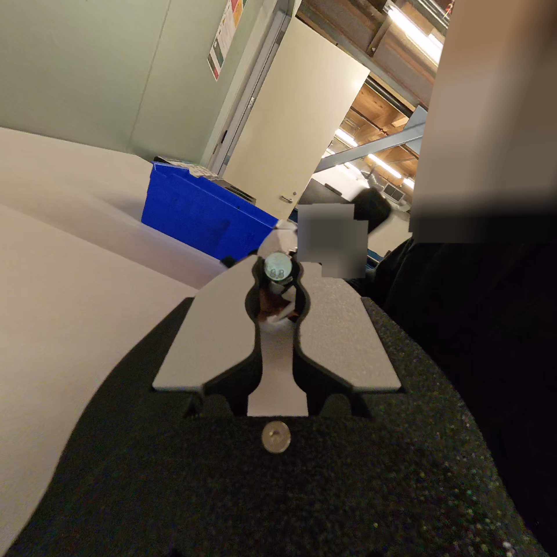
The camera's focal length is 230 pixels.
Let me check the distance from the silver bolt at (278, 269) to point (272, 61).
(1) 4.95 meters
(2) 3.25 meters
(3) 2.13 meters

(2) 3.25 meters

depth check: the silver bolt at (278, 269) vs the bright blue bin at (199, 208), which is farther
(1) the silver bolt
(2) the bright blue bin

(2) the bright blue bin

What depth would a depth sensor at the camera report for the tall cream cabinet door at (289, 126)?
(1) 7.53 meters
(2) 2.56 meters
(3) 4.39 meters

(2) 2.56 meters

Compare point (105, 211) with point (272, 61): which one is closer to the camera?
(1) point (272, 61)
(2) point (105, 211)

(2) point (105, 211)

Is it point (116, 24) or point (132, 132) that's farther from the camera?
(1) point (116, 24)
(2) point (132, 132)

(2) point (132, 132)

